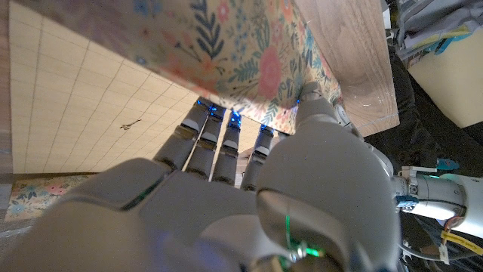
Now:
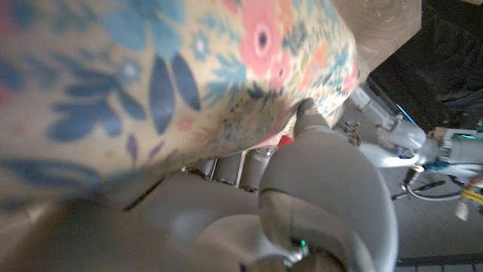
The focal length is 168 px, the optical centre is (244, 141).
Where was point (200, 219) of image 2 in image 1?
moved
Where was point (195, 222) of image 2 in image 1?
moved
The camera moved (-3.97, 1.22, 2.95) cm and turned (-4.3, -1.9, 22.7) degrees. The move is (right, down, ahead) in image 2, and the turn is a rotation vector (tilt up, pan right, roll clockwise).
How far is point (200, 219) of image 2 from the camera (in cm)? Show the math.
Same point in image 1: it moved, so can't triangulate
Estimated depth ≈ 6.0 cm
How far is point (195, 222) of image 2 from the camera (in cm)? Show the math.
Same point in image 1: it moved, so can't triangulate
Estimated depth ≈ 5.9 cm
